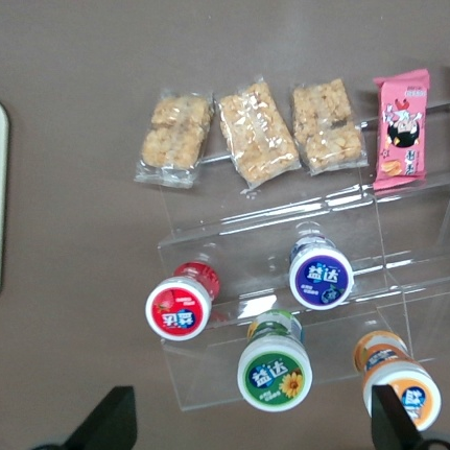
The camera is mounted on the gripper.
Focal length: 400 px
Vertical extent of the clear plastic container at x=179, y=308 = 17 cm
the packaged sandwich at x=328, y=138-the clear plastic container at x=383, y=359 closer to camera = the clear plastic container
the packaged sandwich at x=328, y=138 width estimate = 7 cm
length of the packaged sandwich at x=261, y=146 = 10 cm
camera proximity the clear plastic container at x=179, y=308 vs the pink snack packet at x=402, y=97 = the clear plastic container
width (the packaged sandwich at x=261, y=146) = 7 cm
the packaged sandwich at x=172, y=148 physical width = 7 cm
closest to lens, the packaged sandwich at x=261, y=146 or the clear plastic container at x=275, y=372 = the clear plastic container
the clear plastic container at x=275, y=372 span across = 5 cm
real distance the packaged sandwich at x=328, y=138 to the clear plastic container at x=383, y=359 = 24 cm
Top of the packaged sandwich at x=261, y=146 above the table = 5 cm
